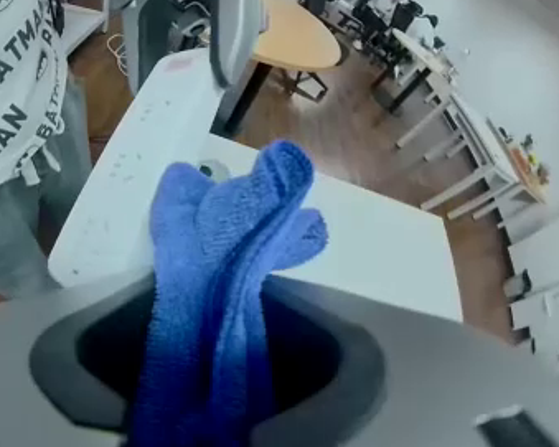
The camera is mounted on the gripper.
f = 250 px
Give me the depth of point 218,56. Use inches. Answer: 5
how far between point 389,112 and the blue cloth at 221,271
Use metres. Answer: 3.37
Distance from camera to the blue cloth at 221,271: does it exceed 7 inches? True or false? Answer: False.
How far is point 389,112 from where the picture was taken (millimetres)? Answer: 2866
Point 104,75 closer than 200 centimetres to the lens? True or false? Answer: True.
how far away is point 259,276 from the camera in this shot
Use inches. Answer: 4
